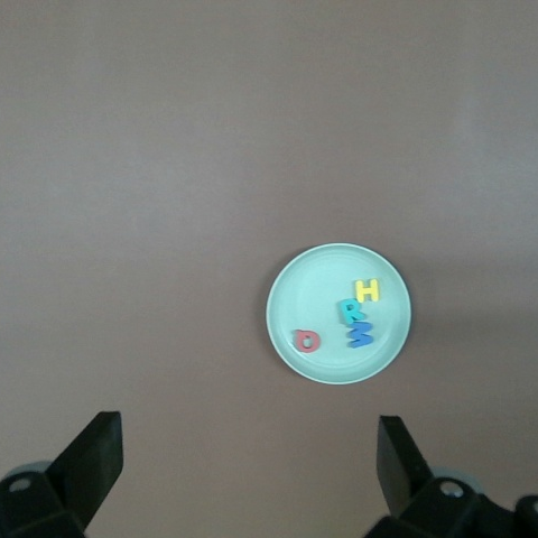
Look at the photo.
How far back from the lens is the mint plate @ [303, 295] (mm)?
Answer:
The z-distance from the camera to the mint plate @ [303, 295] is 622 mm.
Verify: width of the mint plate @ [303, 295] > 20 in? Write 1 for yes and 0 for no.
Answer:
0
